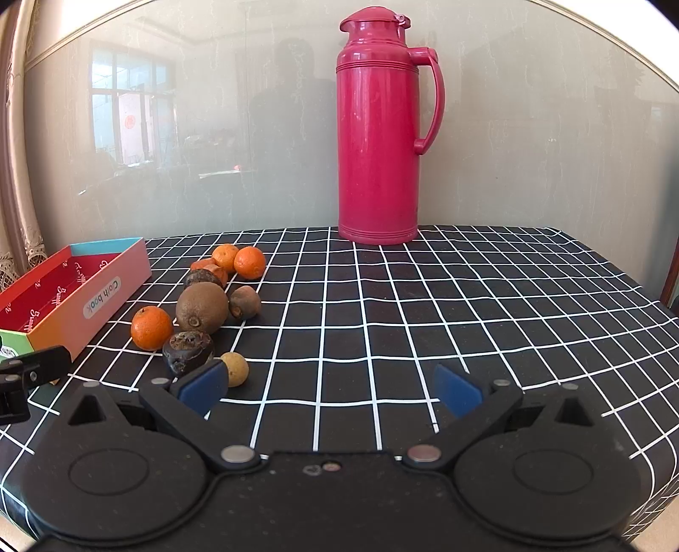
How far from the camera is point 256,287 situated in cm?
36.1

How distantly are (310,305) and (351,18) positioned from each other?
42.8 centimetres

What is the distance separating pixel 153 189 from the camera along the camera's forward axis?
21.52 inches

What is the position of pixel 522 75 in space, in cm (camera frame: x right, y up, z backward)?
(37.4, 42.1, -43.2)

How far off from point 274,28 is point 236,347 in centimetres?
53.7

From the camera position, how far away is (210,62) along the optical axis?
0.439 metres

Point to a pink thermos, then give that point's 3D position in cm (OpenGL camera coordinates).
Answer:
[378,128], at (6.4, 22.6, -40.2)

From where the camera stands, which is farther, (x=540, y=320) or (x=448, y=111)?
(x=448, y=111)

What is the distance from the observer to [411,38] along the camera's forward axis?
0.419 meters

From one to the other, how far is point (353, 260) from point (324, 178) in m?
0.207

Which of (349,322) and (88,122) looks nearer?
(349,322)

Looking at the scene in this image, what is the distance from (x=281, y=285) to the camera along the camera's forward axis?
362 millimetres

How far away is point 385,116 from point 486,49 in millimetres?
305

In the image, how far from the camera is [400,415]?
19.3cm

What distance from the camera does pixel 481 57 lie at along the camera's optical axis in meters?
0.426

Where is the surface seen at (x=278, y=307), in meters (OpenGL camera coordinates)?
(-0.056, -0.019, -0.321)

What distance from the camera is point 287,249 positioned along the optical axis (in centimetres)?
46.3

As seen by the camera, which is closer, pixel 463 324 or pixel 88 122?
pixel 463 324
